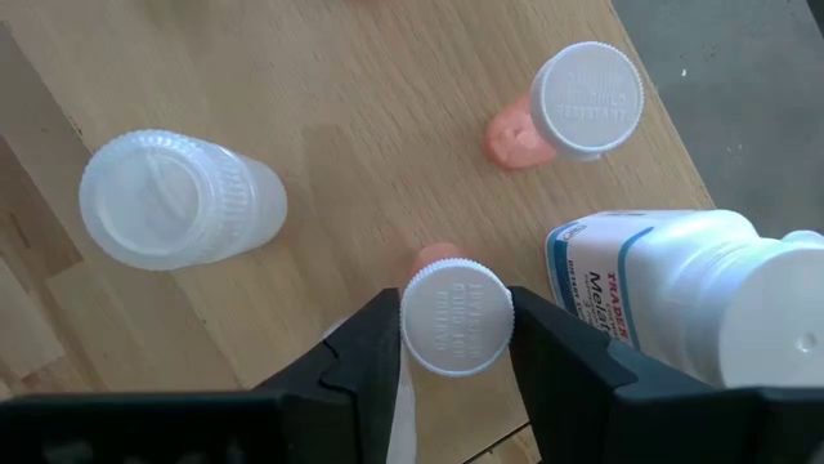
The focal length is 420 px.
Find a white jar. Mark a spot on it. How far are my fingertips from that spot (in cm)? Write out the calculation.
Where the fingertips would meet: at (460, 303), depth ≈ 10.9 cm
White jar: at (174, 200), depth ≈ 9.0 cm
Forward = object depth − fingertip depth = 9.0 − 10.9 = -1.9 cm
Right of the fingertips ≈ -6.4 cm
Down from the fingertips ≈ -2.6 cm
Distance = √(forward² + right² + down²) = √((-1.9)² + (-6.4)² + (-2.6)²) = 7.2 cm
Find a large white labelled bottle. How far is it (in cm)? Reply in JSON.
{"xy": [681, 297], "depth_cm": 9.1}
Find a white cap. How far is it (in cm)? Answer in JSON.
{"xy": [458, 316], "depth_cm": 9.5}
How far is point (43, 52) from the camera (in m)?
0.142
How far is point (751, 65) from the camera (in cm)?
121.1
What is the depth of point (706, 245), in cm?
9.5
